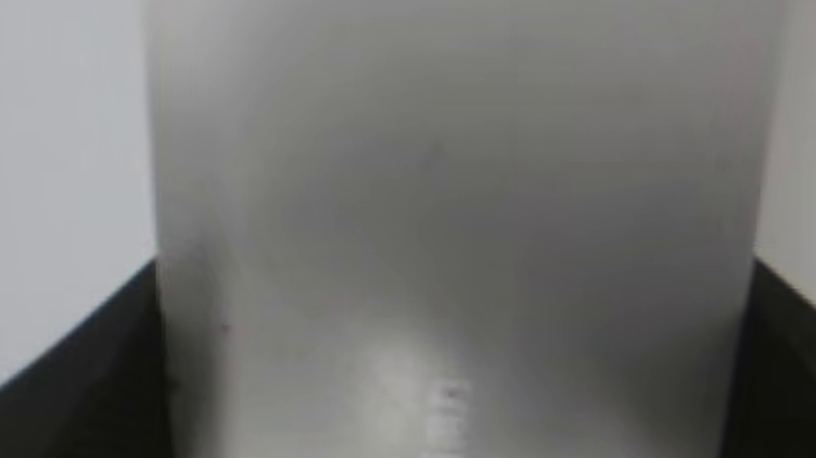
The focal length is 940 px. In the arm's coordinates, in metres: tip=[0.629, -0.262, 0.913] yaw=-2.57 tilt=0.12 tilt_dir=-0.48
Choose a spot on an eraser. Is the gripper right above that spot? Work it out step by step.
Eraser: at (468, 104)
Going straight down, the gripper lands at: (443, 303)
Offset right in the image: about 0.003 m
Offset up in the image: about 0.032 m
Image right, in the arm's axes = (cos(yaw), sin(yaw)) = (cos(-2.57), sin(-2.57)) = (-0.841, -0.541)
Image up, in the arm's axes = (-sin(yaw), cos(yaw)) = (0.541, -0.841)
Move = offset right * image right + offset up * image up = 0.003 * (-0.841, -0.541) + 0.032 * (0.541, -0.841) = (0.015, -0.029) m
New position = tip + move = (0.629, -0.262) + (0.015, -0.029) = (0.644, -0.291) m
Length of the move = sqrt(0.015^2 + (-0.029)^2) = 0.033 m
Lined up (within 0.02 m)? 0.033 >= 0.02, so no
